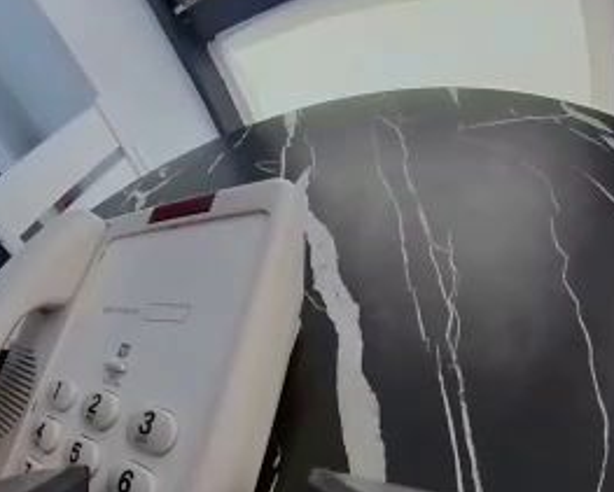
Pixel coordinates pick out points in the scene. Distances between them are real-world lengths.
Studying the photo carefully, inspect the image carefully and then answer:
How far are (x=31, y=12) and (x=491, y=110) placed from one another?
0.913m

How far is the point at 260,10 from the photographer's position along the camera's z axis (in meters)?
0.716

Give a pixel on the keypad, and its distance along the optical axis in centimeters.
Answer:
(115, 467), 8.6 centimeters

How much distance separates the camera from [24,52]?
29.20 inches

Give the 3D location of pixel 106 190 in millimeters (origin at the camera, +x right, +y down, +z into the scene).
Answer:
(-402, -128, 647)

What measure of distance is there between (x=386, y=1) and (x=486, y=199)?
59.3 cm

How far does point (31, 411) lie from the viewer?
0.107 metres

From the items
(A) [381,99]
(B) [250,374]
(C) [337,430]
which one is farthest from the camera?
(A) [381,99]

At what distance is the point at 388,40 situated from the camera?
67.5 centimetres

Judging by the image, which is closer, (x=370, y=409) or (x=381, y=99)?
(x=370, y=409)

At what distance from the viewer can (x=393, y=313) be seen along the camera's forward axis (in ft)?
0.537

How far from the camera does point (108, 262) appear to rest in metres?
0.149

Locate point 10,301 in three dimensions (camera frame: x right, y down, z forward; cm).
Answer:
(-12.6, 2.1, 11.5)

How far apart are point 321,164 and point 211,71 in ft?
2.476

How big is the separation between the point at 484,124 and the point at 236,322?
260mm

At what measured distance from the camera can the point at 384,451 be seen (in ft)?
0.380

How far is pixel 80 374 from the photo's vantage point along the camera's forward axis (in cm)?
11.2

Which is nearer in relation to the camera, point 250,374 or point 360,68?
point 250,374
